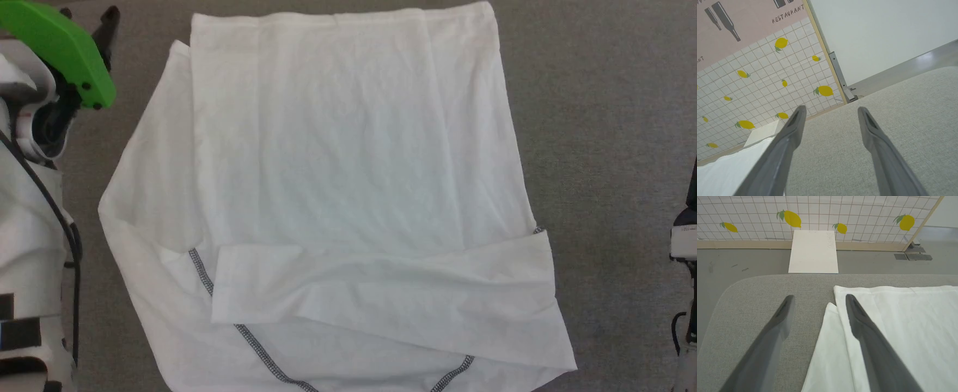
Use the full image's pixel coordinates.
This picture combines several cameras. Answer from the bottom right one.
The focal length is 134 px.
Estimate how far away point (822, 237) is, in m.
0.706
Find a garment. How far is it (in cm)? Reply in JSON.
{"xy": [914, 326], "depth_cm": 24.1}
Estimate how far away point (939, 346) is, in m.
0.221
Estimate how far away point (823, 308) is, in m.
0.268
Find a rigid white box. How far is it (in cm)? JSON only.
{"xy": [813, 250], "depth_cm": 65.7}
